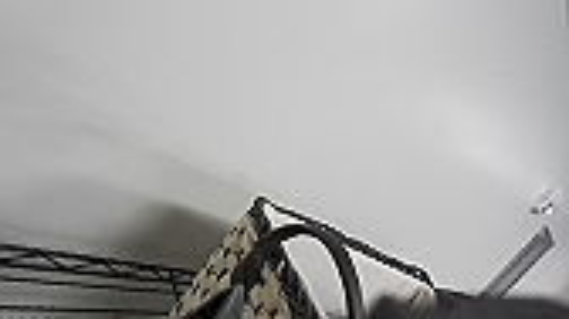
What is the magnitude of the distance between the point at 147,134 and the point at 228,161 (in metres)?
0.12

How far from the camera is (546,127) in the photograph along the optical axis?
2.877ft

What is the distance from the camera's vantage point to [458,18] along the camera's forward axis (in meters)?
0.51

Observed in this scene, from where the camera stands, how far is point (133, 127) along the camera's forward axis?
1.137 feet

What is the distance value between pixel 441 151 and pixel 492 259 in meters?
0.86

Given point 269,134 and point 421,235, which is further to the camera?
point 421,235

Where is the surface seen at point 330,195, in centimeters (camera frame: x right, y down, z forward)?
(9.4, 5.2, 57.4)

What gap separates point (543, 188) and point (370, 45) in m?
1.09

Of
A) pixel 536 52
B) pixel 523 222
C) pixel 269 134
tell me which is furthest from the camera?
pixel 523 222

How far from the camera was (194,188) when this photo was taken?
16.91 inches

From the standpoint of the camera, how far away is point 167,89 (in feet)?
1.12

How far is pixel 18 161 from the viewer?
1.015 ft

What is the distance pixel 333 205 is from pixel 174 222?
0.981ft

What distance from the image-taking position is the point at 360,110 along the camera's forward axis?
19.97 inches

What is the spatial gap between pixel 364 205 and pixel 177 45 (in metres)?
0.47

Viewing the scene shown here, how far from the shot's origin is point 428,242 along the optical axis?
34.17 inches

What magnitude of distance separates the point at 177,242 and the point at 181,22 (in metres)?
0.31

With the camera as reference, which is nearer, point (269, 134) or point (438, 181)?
point (269, 134)

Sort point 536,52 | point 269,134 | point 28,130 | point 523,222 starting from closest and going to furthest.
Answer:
point 28,130 < point 269,134 < point 536,52 < point 523,222

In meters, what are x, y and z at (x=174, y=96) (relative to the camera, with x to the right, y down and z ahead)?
(-0.123, -0.082, 0.350)

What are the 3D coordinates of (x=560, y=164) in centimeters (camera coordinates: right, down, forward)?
(99.7, -1.2, 107.3)

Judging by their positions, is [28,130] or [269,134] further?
[269,134]

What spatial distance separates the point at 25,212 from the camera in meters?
0.34
